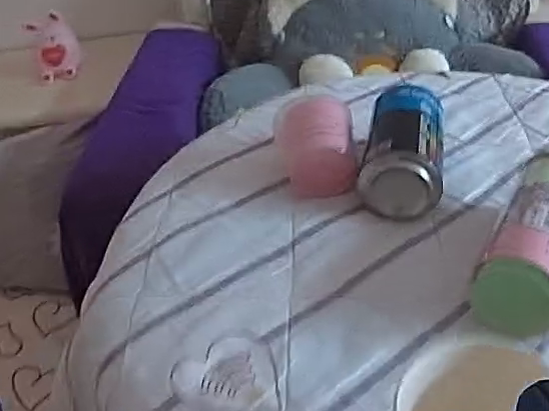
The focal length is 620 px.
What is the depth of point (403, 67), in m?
1.06
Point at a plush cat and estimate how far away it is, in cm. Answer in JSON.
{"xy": [358, 18], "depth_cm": 106.3}
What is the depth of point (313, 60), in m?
1.07
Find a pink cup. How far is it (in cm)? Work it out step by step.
Pixel: (316, 145)
Edge pixels: (306, 96), (325, 198)
Apparent span = √((325 − 306)² + (198 − 96)²) = 104 px
Physical span ≈ 8.6 cm
Distance = focal length × physical span ÷ apparent span = 620 × 8.6 ÷ 104 = 51.3 cm
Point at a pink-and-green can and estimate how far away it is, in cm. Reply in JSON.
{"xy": [531, 249], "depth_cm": 33.6}
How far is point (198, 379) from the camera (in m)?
0.36
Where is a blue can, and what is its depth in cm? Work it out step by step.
Pixel: (401, 148)
Edge pixels: (363, 152), (442, 152)
Apparent span = 442 − 363 = 79 px
Physical span ≈ 6.0 cm
Distance = focal length × physical span ÷ apparent span = 620 × 6.0 ÷ 79 = 47.1 cm
